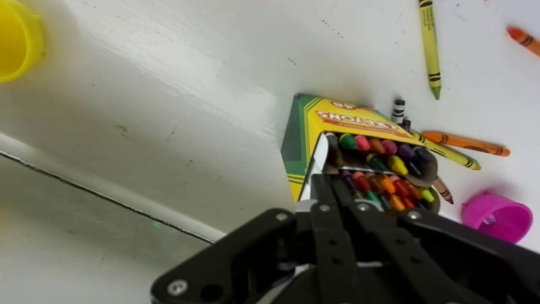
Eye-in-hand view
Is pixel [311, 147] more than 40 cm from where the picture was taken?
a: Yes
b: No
b: No

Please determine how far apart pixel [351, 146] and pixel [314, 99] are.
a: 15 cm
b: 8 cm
b: 8 cm

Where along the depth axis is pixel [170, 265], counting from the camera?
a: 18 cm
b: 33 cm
b: 33 cm

